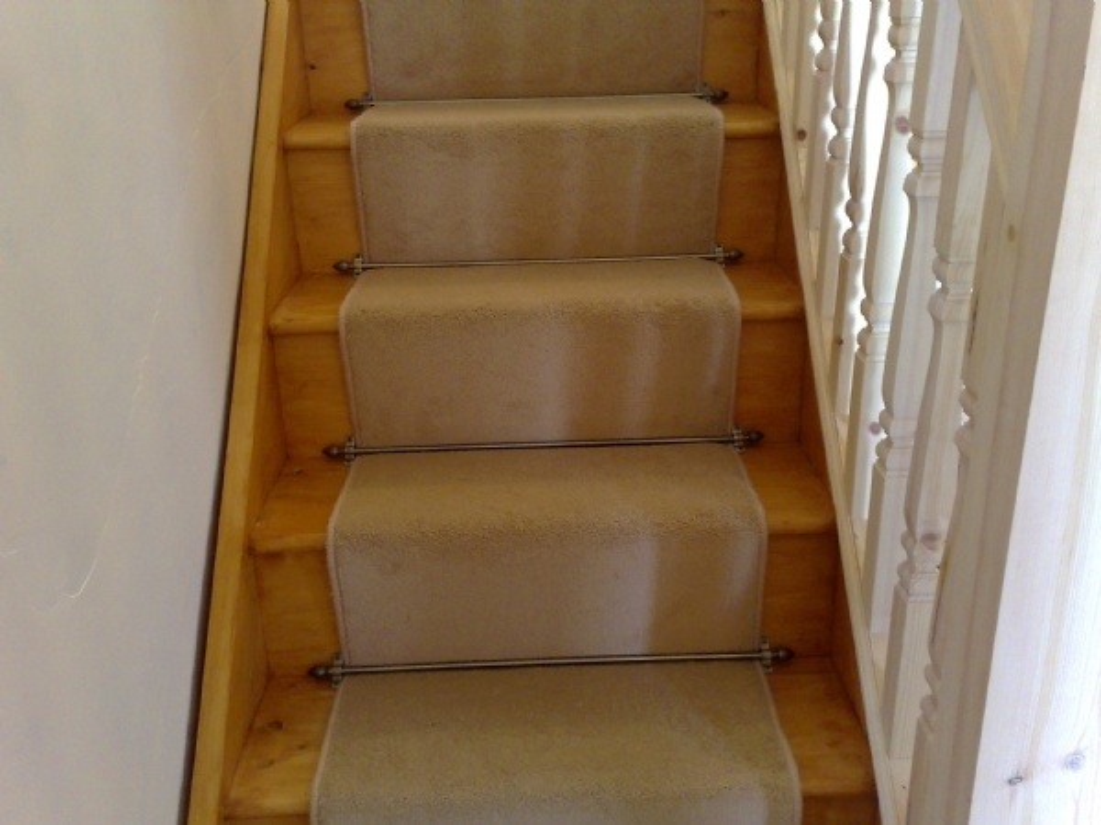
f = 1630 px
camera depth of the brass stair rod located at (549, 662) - 7.7 feet
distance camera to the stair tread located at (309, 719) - 7.4 feet
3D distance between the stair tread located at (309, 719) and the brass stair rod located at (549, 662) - 1.2 feet
